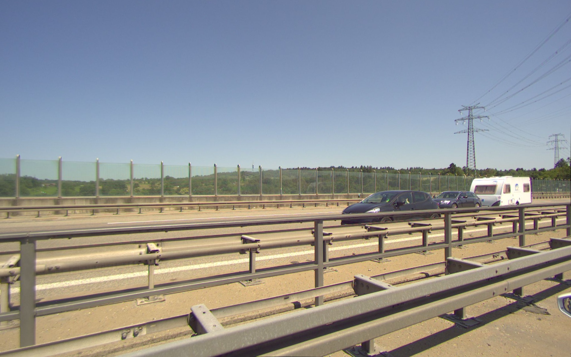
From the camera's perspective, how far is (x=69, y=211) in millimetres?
18481

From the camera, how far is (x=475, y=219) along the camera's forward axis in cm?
783

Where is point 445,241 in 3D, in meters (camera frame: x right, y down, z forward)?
(4.00, 1.48, 7.44)

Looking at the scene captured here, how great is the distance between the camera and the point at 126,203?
19.2 metres

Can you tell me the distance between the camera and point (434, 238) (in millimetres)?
8272

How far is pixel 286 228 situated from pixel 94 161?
15644 millimetres

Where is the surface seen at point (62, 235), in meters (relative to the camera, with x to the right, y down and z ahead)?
(-7.41, 1.74, 9.65)

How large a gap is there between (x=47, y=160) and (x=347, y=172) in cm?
2458

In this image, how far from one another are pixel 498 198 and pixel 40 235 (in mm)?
27809

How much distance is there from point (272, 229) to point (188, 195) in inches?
542

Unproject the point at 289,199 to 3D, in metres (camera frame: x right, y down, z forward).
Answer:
(0.15, 1.57, 25.52)

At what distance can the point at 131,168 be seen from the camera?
20.5m

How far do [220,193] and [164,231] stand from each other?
1331 centimetres

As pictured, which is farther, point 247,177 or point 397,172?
point 247,177

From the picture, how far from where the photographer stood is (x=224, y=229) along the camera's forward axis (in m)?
10.7

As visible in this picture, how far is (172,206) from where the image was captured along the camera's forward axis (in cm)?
2172

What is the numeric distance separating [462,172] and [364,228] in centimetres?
4322

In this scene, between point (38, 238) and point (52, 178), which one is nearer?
point (38, 238)

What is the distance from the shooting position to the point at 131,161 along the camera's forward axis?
20474mm

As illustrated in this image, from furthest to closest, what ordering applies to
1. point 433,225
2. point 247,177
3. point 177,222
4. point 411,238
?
point 247,177, point 177,222, point 411,238, point 433,225

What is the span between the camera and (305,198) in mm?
26407

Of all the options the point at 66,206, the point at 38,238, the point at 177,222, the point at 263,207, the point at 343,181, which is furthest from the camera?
the point at 343,181
